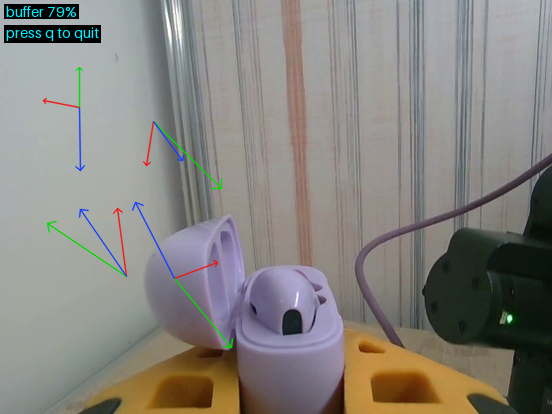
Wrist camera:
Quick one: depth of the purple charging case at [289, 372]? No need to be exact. It's about 0.06 m away.
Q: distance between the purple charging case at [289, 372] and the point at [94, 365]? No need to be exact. Somewhere around 0.79 m.
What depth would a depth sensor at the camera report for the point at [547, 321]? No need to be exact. 0.21 m or so.
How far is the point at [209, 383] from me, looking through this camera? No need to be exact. It's 0.07 m away.
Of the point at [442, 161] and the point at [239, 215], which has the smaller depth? The point at [442, 161] is closer to the camera.
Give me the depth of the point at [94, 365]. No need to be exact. About 0.73 m.
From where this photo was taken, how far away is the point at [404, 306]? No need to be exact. Maybe 0.75 m.
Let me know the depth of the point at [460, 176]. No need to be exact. The depth is 0.67 m.
